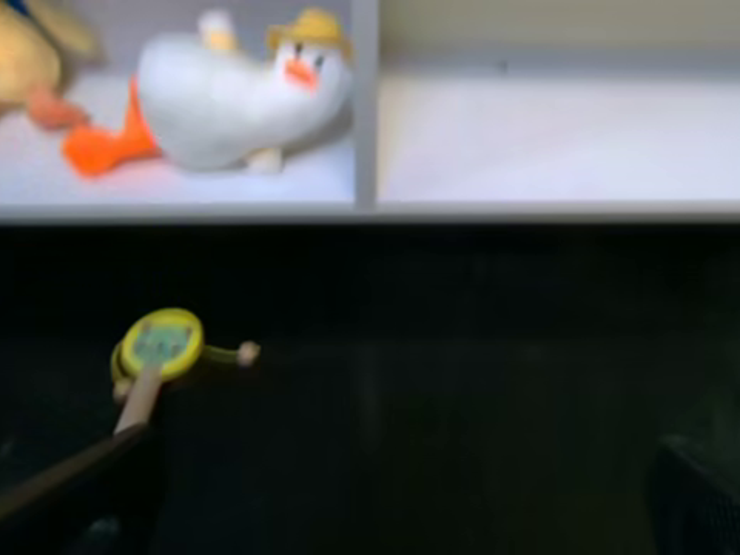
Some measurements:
### If a vertical line through the gripper splits the frame and I delete the piece lacking the white duck plush at 225,107, is it the left or right piece that gets deleted?
Right.

### Turn this photo upside down. Is the gripper then to the right or left of the white duck plush at 225,107?
Left.

